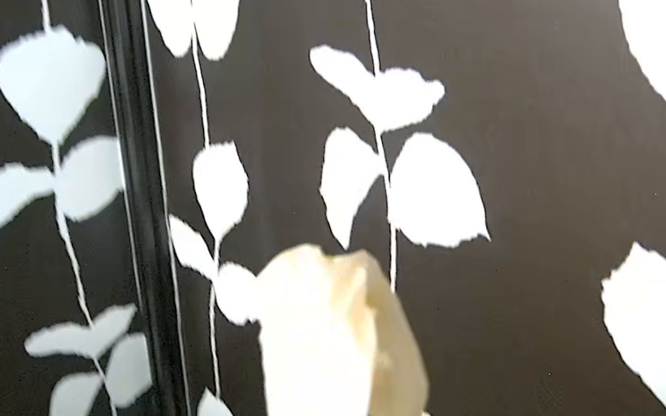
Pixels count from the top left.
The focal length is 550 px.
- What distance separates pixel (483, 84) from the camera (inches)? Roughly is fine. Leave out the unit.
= 13
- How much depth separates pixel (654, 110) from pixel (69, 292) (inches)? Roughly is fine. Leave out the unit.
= 12
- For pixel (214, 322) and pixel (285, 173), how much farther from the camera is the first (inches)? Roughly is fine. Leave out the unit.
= 5
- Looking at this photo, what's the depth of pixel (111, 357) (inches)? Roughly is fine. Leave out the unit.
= 25
